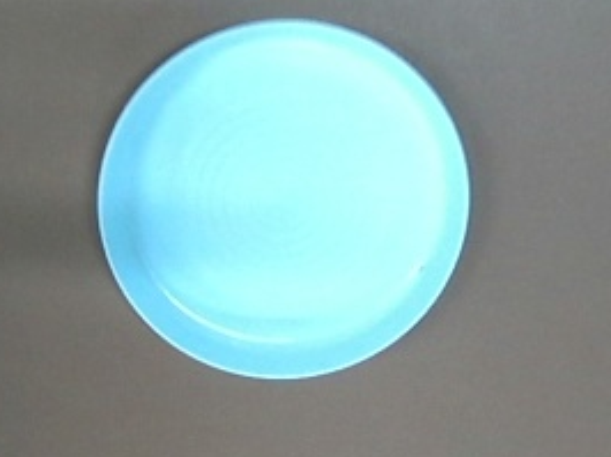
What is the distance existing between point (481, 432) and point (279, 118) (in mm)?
214

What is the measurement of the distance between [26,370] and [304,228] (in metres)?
0.174

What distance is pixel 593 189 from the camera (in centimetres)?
47.5

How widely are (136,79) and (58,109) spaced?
1.69 inches

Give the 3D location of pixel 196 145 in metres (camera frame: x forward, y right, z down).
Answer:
(0.452, -0.056, -0.042)

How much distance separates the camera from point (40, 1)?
1.408ft

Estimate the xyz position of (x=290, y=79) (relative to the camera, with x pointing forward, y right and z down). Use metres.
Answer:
(0.445, -0.008, -0.074)

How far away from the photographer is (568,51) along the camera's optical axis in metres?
0.454

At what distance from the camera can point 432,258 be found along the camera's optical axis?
47.1 centimetres

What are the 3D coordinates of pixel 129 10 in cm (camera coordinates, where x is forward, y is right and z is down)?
(43.3, -8.7, -10.7)

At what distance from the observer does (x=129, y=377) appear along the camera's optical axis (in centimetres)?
48.7

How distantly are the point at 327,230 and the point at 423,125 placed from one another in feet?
0.239

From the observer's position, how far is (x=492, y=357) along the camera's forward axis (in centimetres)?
49.8

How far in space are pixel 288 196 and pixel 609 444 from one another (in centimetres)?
23.6

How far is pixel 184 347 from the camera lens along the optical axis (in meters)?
0.469

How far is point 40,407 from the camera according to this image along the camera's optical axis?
0.488 metres

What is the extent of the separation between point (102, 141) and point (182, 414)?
0.526ft

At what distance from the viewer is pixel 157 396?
491 millimetres
